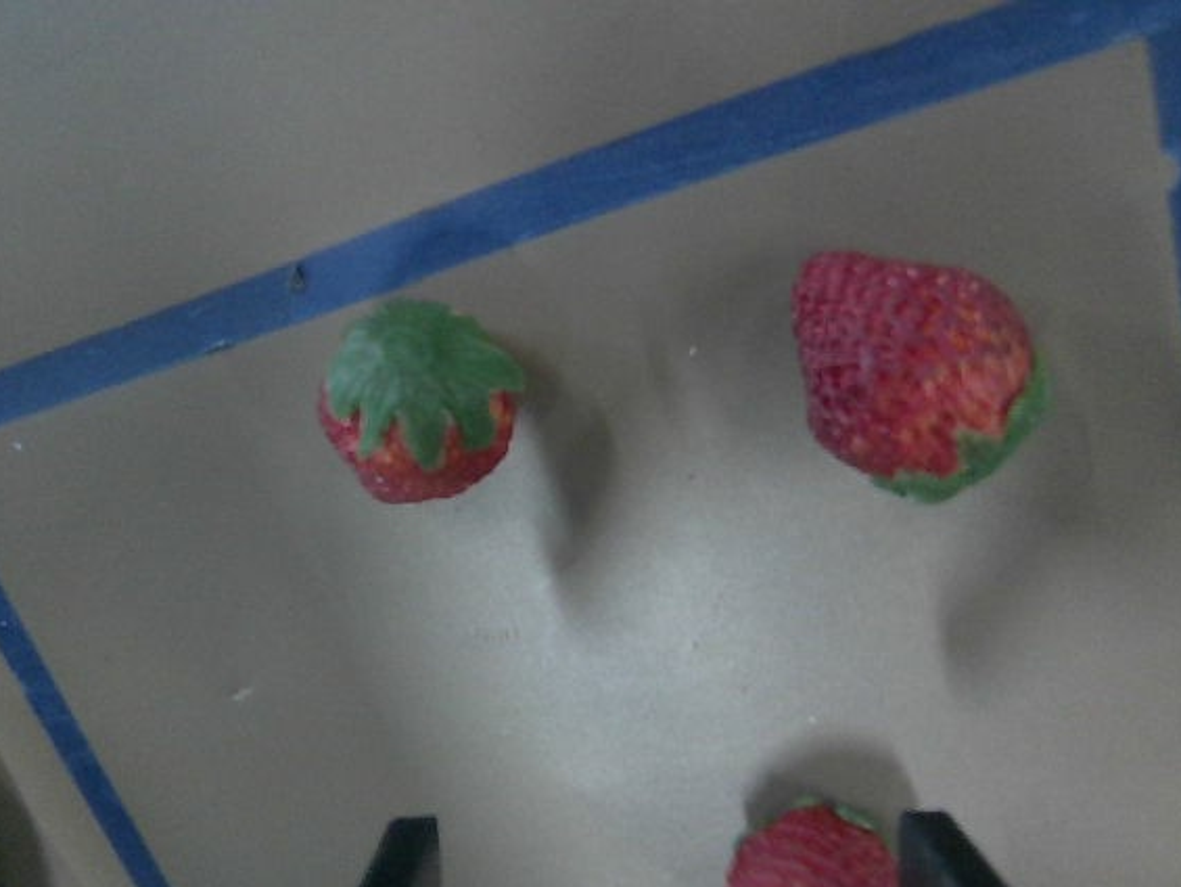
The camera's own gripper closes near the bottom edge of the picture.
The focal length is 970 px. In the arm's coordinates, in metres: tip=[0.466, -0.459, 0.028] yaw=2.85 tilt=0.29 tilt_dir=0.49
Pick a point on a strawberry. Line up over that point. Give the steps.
Strawberry: at (920, 367)
Where the gripper would land: (687, 759)
Offset right in the picture ≈ 0.034 m
Offset up in the picture ≈ 0.082 m
Picture right, in the arm's axes = (cos(yaw), sin(yaw)) = (cos(2.85), sin(2.85)) = (-0.958, 0.287)
Picture up, in the arm's axes = (-sin(yaw), cos(yaw)) = (-0.287, -0.958)
Move = offset right * picture right + offset up * picture up = 0.034 * (-0.958, 0.287) + 0.082 * (-0.287, -0.958) = (-0.056, -0.069) m
Target = tip + move = (0.466, -0.459) + (-0.056, -0.069) = (0.410, -0.528) m
Distance to move = sqrt((-0.056)^2 + (-0.069)^2) = 0.089 m
Lined up already (within 0.02 m)? 0.089 >= 0.02, so no
